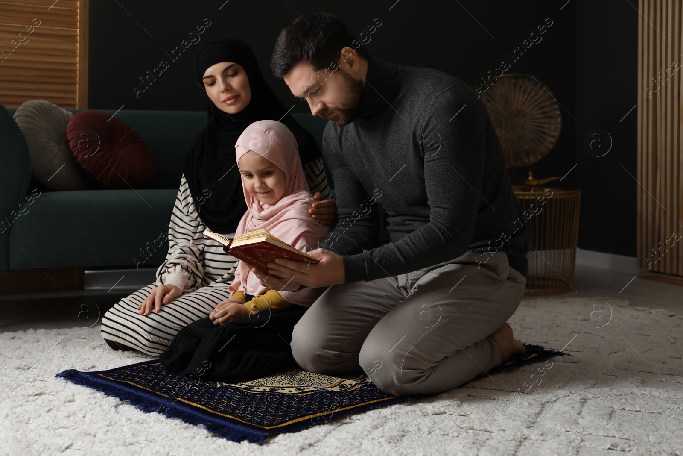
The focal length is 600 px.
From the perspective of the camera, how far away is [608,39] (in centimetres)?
374

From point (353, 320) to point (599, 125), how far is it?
2.91 meters

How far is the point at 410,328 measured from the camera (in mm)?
1404

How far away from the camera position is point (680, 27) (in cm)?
310

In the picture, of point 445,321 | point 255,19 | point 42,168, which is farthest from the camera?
point 255,19

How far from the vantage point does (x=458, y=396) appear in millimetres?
1426

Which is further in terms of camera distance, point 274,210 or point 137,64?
point 137,64

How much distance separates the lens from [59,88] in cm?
310

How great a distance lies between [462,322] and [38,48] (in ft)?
8.85

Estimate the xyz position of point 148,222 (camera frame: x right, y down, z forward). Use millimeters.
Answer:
(-720, -19, 2230)

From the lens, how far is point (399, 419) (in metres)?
1.28

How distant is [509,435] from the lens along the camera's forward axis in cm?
119

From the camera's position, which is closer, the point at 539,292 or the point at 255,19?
the point at 539,292

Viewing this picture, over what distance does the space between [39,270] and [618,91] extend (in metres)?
3.42

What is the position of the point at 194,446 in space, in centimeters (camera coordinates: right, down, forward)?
(-28, 42, 114)

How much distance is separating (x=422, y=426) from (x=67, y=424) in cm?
74

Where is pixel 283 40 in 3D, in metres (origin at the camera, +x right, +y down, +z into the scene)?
(-0.14, -0.45, 1.43)

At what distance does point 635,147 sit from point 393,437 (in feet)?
9.76

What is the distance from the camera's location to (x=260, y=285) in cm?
174

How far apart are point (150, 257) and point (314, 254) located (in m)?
1.09

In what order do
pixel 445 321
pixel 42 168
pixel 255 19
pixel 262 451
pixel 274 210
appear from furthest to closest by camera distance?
pixel 255 19 > pixel 42 168 > pixel 274 210 > pixel 445 321 > pixel 262 451

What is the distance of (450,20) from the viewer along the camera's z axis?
3.89 m

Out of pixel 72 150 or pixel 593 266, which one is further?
pixel 593 266
